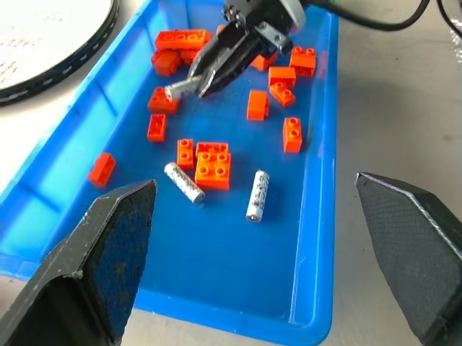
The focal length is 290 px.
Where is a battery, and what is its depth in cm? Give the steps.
Location: (174, 172)
Edges: (166, 164), (201, 201)
Span in pixels = sqrt((201 - 166)**2 + (201 - 164)**2) = 51 px
Real span ~ 4.8 cm
Distance from the camera = focal length * real span / span in pixels = 290 * 4.8 / 51 = 27.3 cm
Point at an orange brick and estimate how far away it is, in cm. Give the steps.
Location: (292, 127)
Edges: (292, 117), (292, 152)
Span in pixels = 152 - 117 = 35 px
Real span ~ 3.4 cm
Distance from the camera = focal length * real span / span in pixels = 290 * 3.4 / 35 = 28.2 cm
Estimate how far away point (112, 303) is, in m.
0.066
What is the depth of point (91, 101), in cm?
26.8
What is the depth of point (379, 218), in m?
0.087
